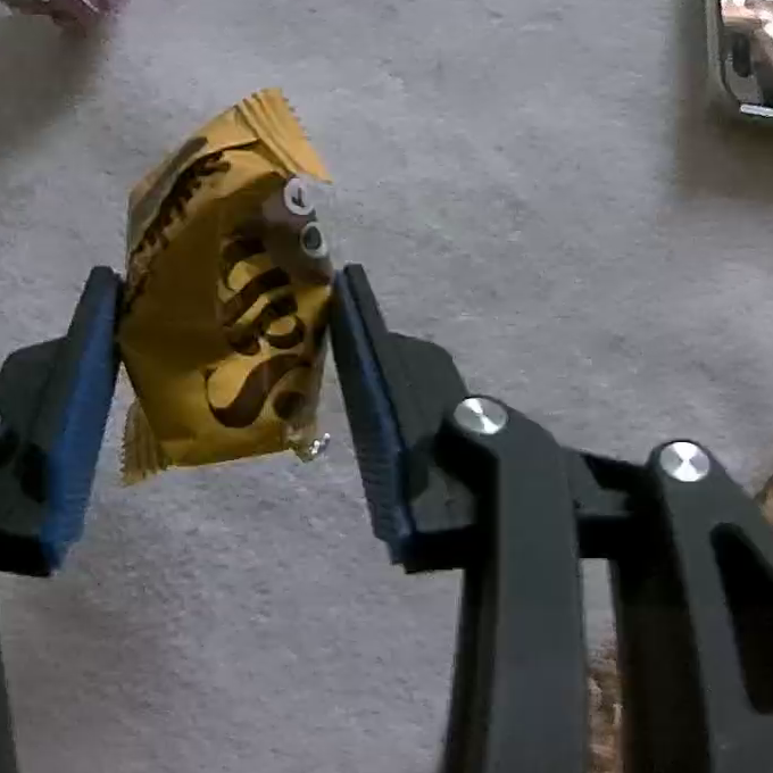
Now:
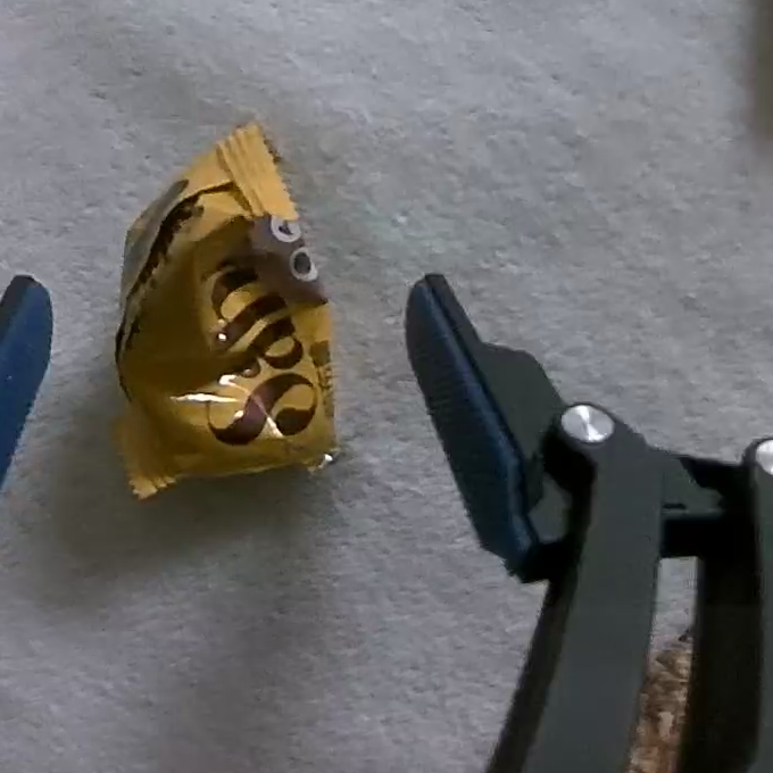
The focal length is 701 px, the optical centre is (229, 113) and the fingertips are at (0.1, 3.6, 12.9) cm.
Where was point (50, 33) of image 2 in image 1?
[64, 118]
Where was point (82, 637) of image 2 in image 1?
[85, 645]
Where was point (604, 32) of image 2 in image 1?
[544, 112]
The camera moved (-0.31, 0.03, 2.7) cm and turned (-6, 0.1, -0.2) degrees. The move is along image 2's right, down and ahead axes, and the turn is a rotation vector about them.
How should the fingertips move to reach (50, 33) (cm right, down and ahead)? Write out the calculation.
Same point in image 1: (64, 118)
Lens distortion: too large to triangulate
Depth ≈ 19.6 cm
Right of the camera = (x - centre x) * depth / focal length = (50 - 229) * 19.6 / 701 = -5.0 cm
Down from the camera = (y - centre y) * depth / focal length = (33 - 113) * 19.6 / 701 = -2.2 cm
From the fingertips = (right, down, depth) - fingertips = (-5.0, -2.2, 19.6) - (0.1, 3.6, 12.9) = (-5.1, -5.8, 6.7) cm
Between the fingers? no
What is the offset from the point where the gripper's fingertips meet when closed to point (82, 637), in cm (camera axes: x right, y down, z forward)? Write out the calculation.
Same point in image 1: (85, 645)
Lens distortion: too large to triangulate
Depth ≈ 12.4 cm
Right of the camera ≈ -3.4 cm
Down from the camera ≈ 12.0 cm
From the fingertips = (right, down, depth) - fingertips = (-3.4, 12.0, 12.4) - (0.1, 3.6, 12.9) = (-3.5, 8.4, -0.5) cm
Between the fingers? no
